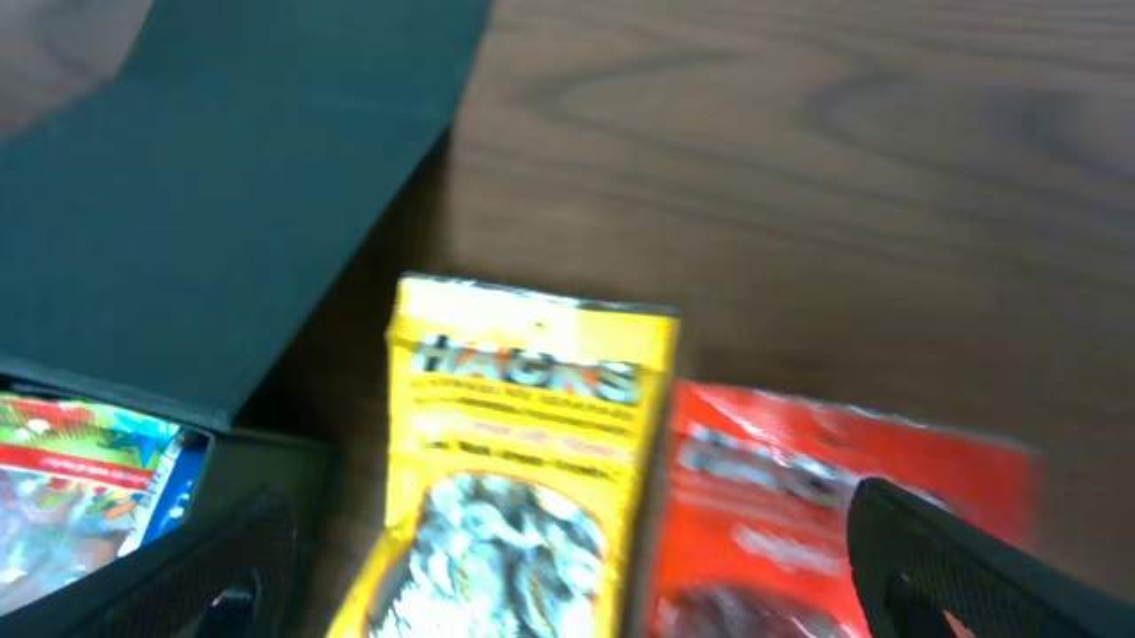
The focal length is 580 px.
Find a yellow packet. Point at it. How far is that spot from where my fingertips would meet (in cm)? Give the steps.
Where the fingertips would meet: at (561, 527), depth ≈ 9.5 cm
Yellow packet: at (529, 371), depth ≈ 22.4 cm
Ahead = object depth - fingertip depth = 22.4 - 9.5 = 12.9 cm
Right of the fingertips ≈ -1.3 cm
Down from the fingertips ≈ -1.4 cm
Total distance = √(ahead² + right² + down²) = √(12.9² + (-1.3)² + (-1.4)²) = 13.0 cm
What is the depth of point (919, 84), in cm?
26.8
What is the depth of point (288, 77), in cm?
30.3
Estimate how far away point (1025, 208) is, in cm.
24.7
